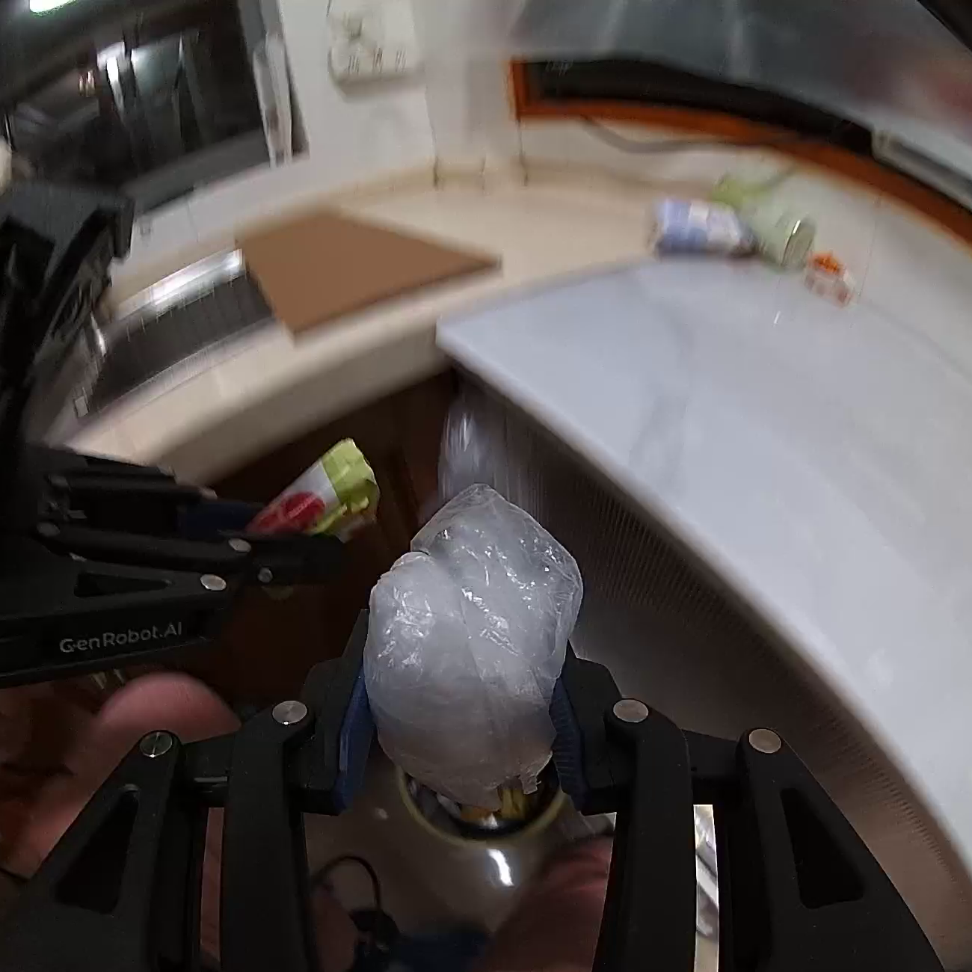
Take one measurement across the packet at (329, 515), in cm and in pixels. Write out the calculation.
Real size ≈ 3.2 cm
Endpoints: (296, 478), (349, 538)
Apparent size = √((349 − 296)² + (538 − 478)²) = 80 px
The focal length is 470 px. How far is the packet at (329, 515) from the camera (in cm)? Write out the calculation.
Depth = focal length × real size ÷ apparent size = 470 × 3.2 ÷ 80 = 18.8 cm
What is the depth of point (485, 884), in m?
0.623
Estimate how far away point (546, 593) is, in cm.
10.6
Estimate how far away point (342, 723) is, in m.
0.077
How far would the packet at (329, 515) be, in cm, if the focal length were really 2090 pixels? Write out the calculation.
Depth = focal length × real size ÷ apparent size = 2090 × 3.2 ÷ 80 = 83.6 cm
